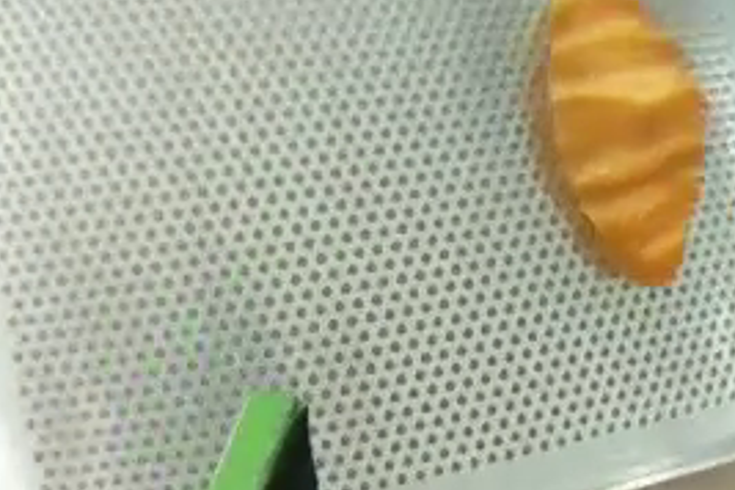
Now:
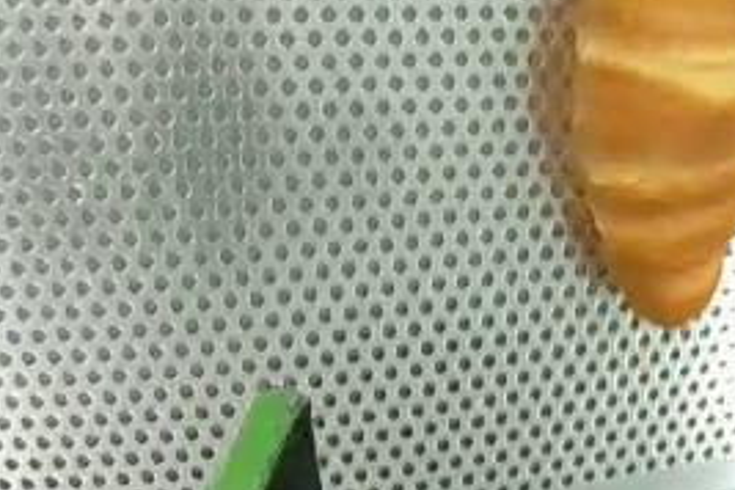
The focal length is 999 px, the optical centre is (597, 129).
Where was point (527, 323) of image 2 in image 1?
[539, 307]
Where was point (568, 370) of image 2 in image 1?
[577, 341]
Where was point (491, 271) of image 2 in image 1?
[504, 270]
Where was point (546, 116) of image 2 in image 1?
[541, 154]
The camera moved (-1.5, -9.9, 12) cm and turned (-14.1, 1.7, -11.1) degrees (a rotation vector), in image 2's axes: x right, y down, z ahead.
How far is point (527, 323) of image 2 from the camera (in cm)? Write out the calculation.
Match in image 1: (539, 307)
Lens distortion: small
Corrected for the turn = (539, 307) rotated by (14.1, -1.7, 11.1) degrees = (501, 44)
Shift in y = 44 - 323 = -279 px
Pixels from centre = 44 - 129 = -85 px
Depth = (focal length * move down - pixels from centre * move ahead) / shift = (999 * (-9.9) - (-85) * 12) / (-279) = (-9890.1 - (-1020)) / (-279) = -8870.1 / (-279) = 31.8 cm
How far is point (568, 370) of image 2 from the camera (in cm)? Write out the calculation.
Match in image 1: (577, 341)
Lens distortion: small
Corrected for the turn = (577, 341) rotated by (14.1, -1.7, 11.1) degrees = (532, 83)
Shift in y = 83 - 370 = -287 px
Pixels from centre = 83 - 129 = -46 px
Depth = (focal length * move down - pixels from centre * move ahead) / shift = (999 * (-9.9) - (-46) * 12) / (-287) = (-9890.1 - (-552)) / (-287) = -9338.1 / (-287) = 32.5 cm
